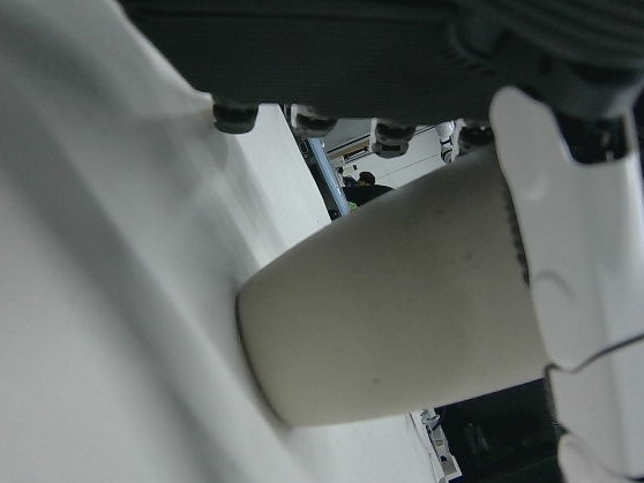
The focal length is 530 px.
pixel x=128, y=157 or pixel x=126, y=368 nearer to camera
Pixel x=126, y=368.

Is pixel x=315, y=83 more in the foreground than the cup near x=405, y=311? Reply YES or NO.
YES

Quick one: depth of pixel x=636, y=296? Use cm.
That's 7.6 centimetres.

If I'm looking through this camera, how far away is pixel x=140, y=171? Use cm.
Its depth is about 14.1 centimetres.

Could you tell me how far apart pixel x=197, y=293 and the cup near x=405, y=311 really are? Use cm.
Around 5.6 centimetres, point to point.

